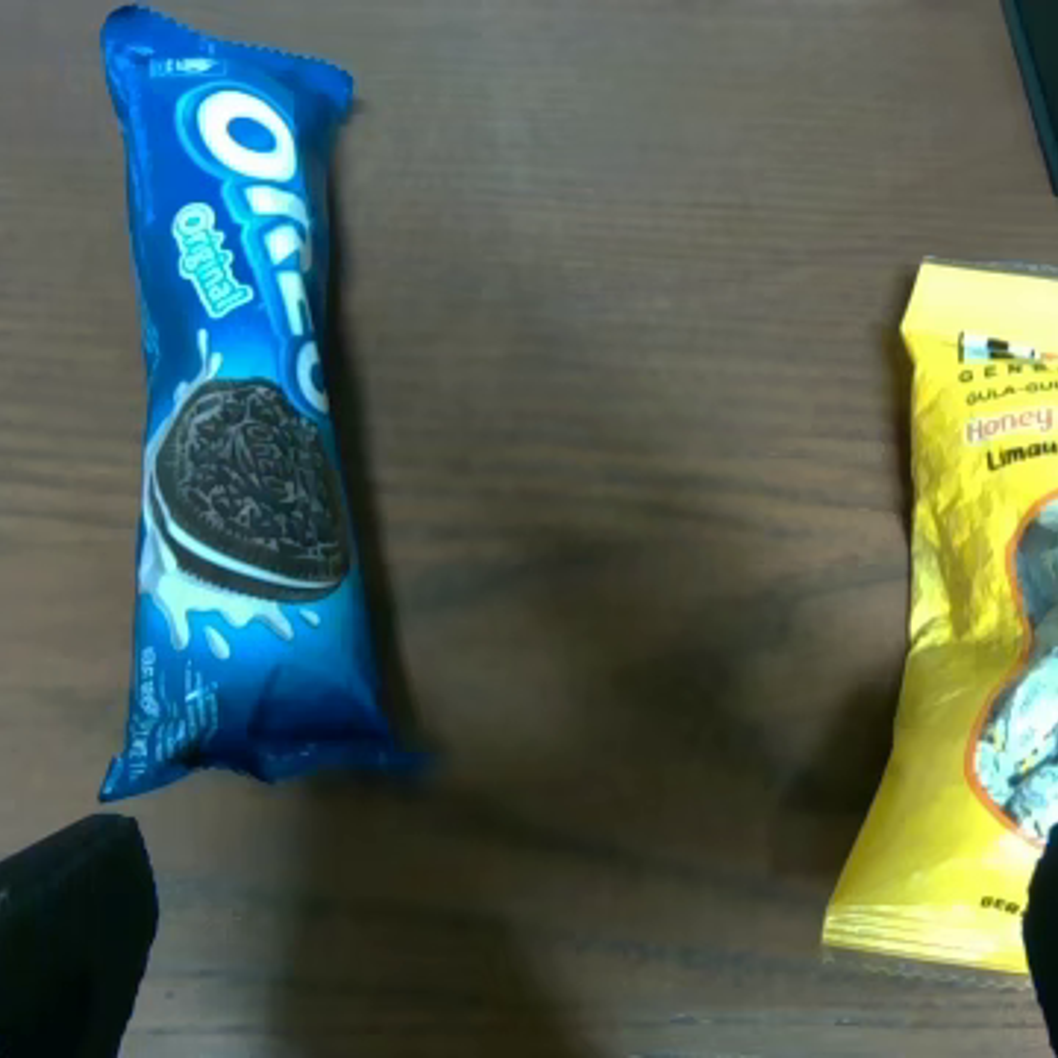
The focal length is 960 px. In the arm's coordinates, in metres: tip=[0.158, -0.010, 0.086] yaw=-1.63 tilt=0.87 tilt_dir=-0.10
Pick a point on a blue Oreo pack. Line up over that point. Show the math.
Blue Oreo pack: pixel (254, 648)
Where the gripper would land: (552, 905)
Offset right in the picture ≈ -0.052 m
Offset up in the picture ≈ 0.039 m
Picture right, in the arm's axes = (cos(yaw), sin(yaw)) = (cos(-1.63), sin(-1.63)) = (-0.059, -0.998)
Picture up, in the arm's axes = (-sin(yaw), cos(yaw)) = (0.998, -0.059)
Move = offset right * picture right + offset up * picture up = -0.052 * (-0.059, -0.998) + 0.039 * (0.998, -0.059) = (0.042, 0.050) m
Target = tip + move = (0.158, -0.010) + (0.042, 0.050) = (0.200, 0.040) m
Distance to move = sqrt(0.042^2 + 0.050^2) = 0.065 m
Lined up already (within 0.02 m)? 0.065 >= 0.02, so no
